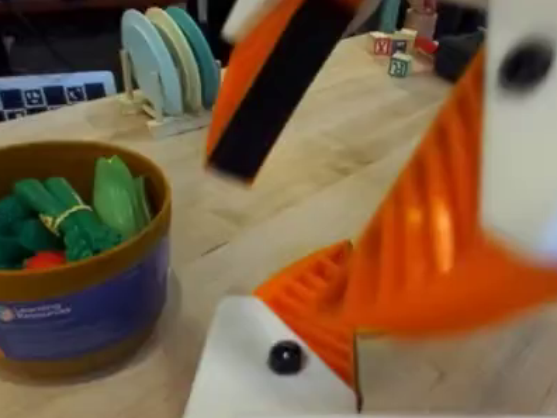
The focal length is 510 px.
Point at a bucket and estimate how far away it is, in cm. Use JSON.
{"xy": [54, 321], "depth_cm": 27.3}
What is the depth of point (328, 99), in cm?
72.5
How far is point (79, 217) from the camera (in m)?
0.306
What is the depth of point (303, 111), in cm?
67.8
